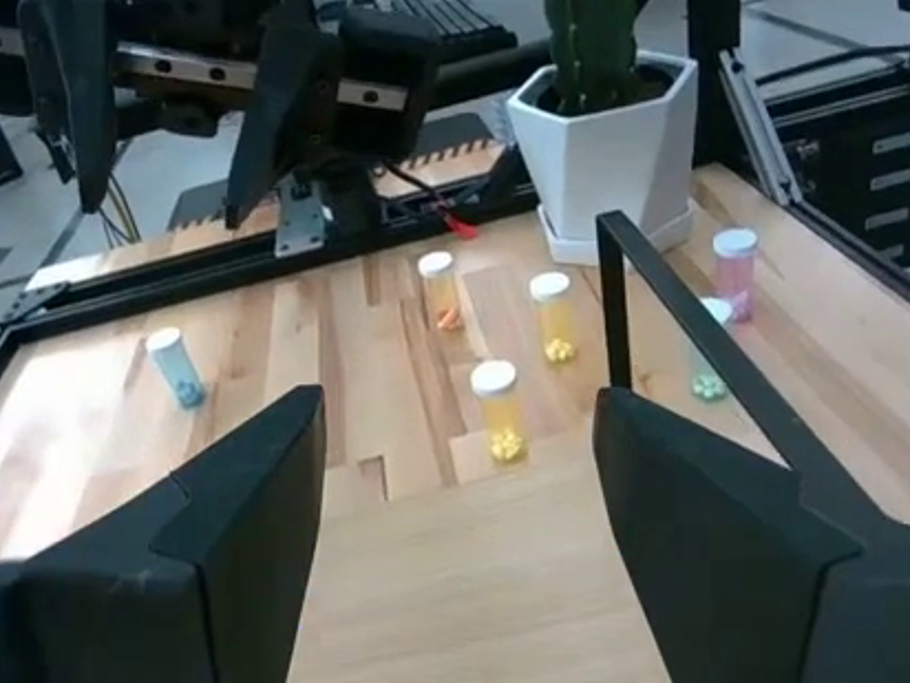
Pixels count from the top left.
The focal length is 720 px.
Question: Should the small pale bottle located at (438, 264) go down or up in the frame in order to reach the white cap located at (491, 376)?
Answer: down

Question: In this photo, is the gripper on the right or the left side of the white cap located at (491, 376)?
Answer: left

